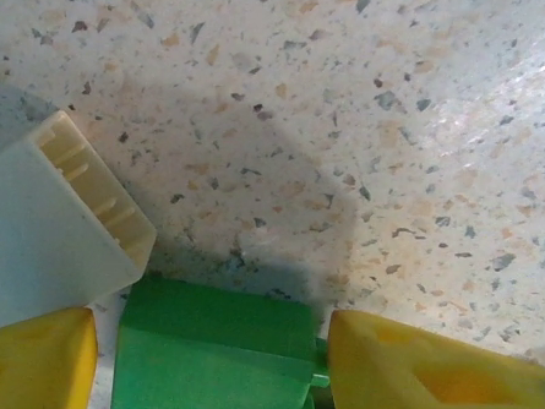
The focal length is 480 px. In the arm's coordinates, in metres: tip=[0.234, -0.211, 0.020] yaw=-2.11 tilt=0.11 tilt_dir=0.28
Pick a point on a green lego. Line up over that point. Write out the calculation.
Green lego: pixel (218, 367)
Going straight down, the gripper lands at: (209, 334)
Gap right in the picture ≈ 0.003 m
Gap up in the picture ≈ -0.007 m
Picture right, in the arm's axes = (cos(yaw), sin(yaw)) = (cos(-2.11), sin(-2.11)) = (-0.513, -0.858)
Picture up, in the arm's axes = (-sin(yaw), cos(yaw)) = (0.858, -0.513)
Move = gap right × picture right + gap up × picture up = 0.003 × (-0.513, -0.858) + (-0.007) × (0.858, -0.513) = (-0.008, 0.001) m
Goal = tip + move = (0.234, -0.211) + (-0.008, 0.001) = (0.226, -0.210) m
Length of the move = √((-0.008)² + 0.001²) = 0.008 m
Lined up before the move (within 0.02 m)? 0.008 < 0.02, so yes
